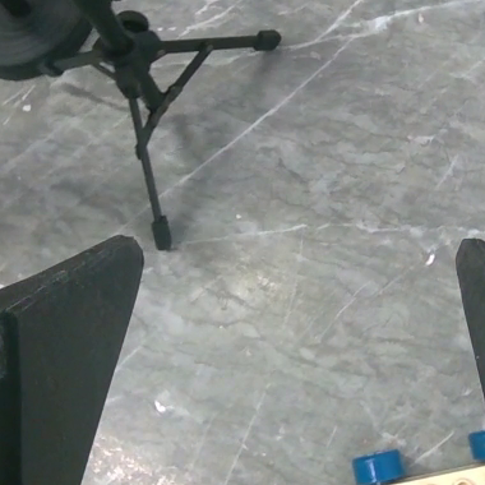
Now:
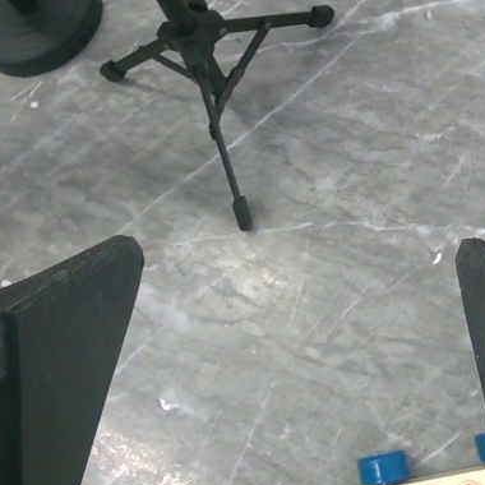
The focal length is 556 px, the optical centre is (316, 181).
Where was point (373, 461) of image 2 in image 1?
[368, 460]
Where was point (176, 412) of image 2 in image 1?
[171, 414]
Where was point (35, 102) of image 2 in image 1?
[28, 106]
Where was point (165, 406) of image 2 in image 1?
[160, 408]
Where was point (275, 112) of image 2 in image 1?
[268, 115]
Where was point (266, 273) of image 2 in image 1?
[260, 275]
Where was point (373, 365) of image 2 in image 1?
[367, 366]
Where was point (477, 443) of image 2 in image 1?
[471, 442]
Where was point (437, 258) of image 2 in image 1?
[430, 259]
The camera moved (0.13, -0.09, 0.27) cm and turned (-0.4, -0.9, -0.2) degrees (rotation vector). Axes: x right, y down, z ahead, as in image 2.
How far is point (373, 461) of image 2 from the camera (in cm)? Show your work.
Same point in image 1: (368, 460)
Lens distortion: small
With the camera's turn undone = (368, 460) rotated by (0.4, 0.9, 0.2) degrees = (376, 456)
Parallax in y = 456 - 461 = -5 px, too small to triangulate
Depth ~ 28.6 cm
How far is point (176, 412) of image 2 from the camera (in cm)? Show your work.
Same point in image 1: (171, 414)
Lens distortion: small
With the camera's turn undone = (171, 414) rotated by (0.4, 0.9, 0.2) degrees = (180, 408)
Parallax in x = 180 - 176 = 4 px, too small to triangulate
Depth ~ 33.0 cm
